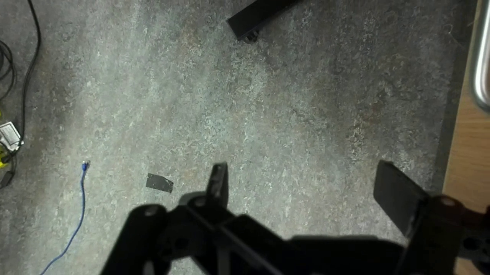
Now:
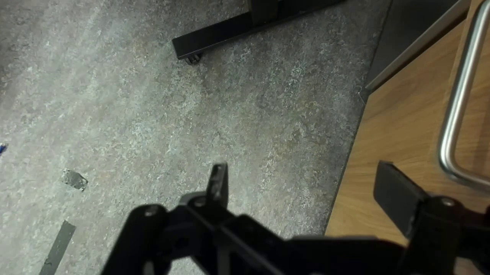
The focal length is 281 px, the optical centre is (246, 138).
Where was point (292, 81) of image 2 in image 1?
[367, 36]
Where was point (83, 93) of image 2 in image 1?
[146, 97]
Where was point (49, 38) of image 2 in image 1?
[99, 48]
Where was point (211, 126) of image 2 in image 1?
[285, 105]
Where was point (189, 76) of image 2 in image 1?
[250, 56]
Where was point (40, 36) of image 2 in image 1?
[89, 48]
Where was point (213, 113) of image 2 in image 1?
[284, 90]
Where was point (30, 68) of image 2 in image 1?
[88, 83]
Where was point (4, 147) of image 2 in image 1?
[87, 164]
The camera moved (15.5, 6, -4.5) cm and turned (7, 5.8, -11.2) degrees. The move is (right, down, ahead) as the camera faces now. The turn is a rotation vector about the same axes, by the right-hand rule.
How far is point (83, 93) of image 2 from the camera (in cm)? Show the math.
In image 1: (146, 97)
Lens distortion: small
With the camera's turn undone = (146, 97) rotated by (-7, -5.8, 11.2) degrees = (122, 109)
Shift in x = 122 - 83 = 39 px
Pixels from centre = 122 - 246 = -124 px
Depth = (focal length * move right - pixels from centre * move ahead) / shift = (281 * 15.5 - (-124) * (-4.5)) / 39 = (4355.5 - 558) / 39 = 3797.5 / 39 = 97.4 cm
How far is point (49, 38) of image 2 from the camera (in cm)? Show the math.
In image 1: (99, 48)
Lens distortion: small
With the camera's turn undone = (99, 48) rotated by (-7, -5.8, 11.2) degrees = (85, 51)
Shift in x = 85 - 49 = 36 px
Pixels from centre = 85 - 246 = -161 px
Depth = (focal length * move right - pixels from centre * move ahead) / shift = (281 * 15.5 - (-161) * (-4.5)) / 36 = (4355.5 - 724.5) / 36 = 3631 / 36 = 100.9 cm
